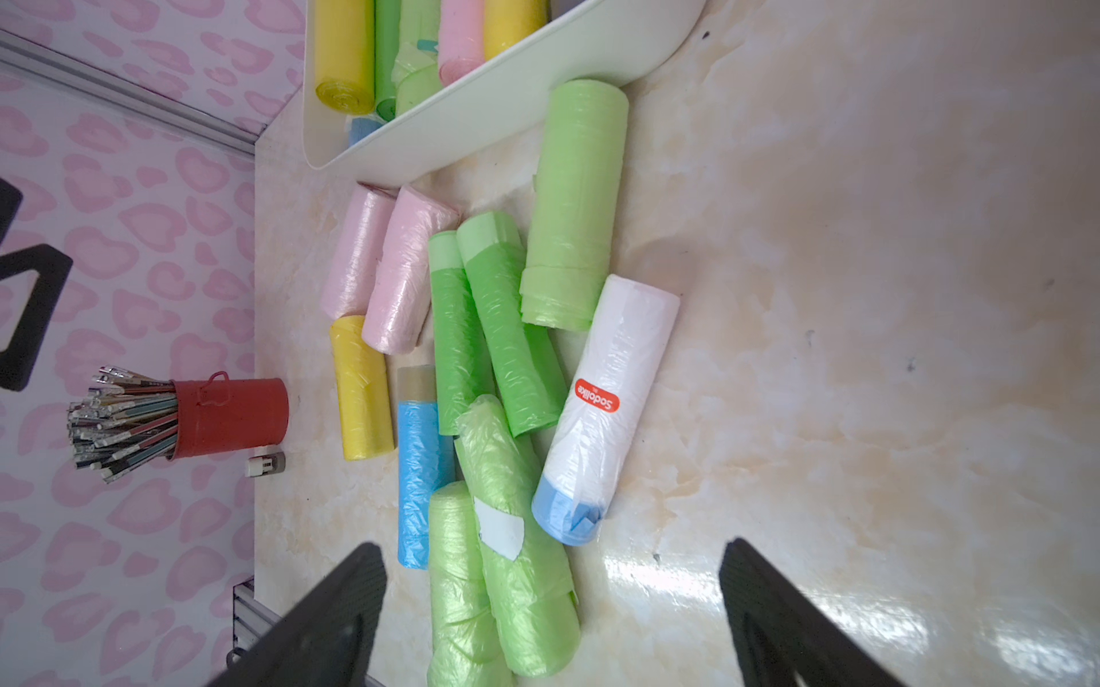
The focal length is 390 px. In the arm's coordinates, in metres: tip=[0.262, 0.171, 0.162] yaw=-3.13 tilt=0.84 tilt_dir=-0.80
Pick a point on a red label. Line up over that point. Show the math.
Red label: at (590, 392)
Where the gripper would land: (711, 468)
Offset right in the picture: about -0.051 m
Offset up in the picture: about 0.040 m
Picture right, in the arm's axes = (cos(yaw), sin(yaw)) = (cos(-3.13), sin(-3.13)) = (-1.000, -0.012)
Picture up, in the arm's axes = (-sin(yaw), cos(yaw)) = (0.012, -1.000)
Move = offset right * picture right + offset up * picture up = -0.051 * (-1.000, -0.012) + 0.040 * (0.012, -1.000) = (0.051, -0.039) m
Goal = tip + move = (0.262, 0.171) + (0.051, -0.039) = (0.313, 0.132) m
Distance to move = sqrt(0.051^2 + (-0.039)^2) = 0.064 m
Lined up before moving (within 0.02 m)? 0.064 >= 0.02, so no
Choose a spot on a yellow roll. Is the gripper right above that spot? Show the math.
Yellow roll: at (361, 363)
Where the gripper would land: (711, 468)
Offset right in the picture: about -0.304 m
Offset up in the picture: about 0.063 m
Picture right, in the arm's axes = (cos(yaw), sin(yaw)) = (cos(-3.13), sin(-3.13)) = (-1.000, -0.012)
Picture up, in the arm's axes = (-sin(yaw), cos(yaw)) = (0.012, -1.000)
Move = offset right * picture right + offset up * picture up = -0.304 * (-1.000, -0.012) + 0.063 * (0.012, -1.000) = (0.305, -0.059) m
Goal = tip + move = (0.262, 0.171) + (0.305, -0.059) = (0.567, 0.112) m
Distance to move = sqrt(0.305^2 + (-0.059)^2) = 0.311 m
Lined up (within 0.02 m)? 0.311 >= 0.02, so no
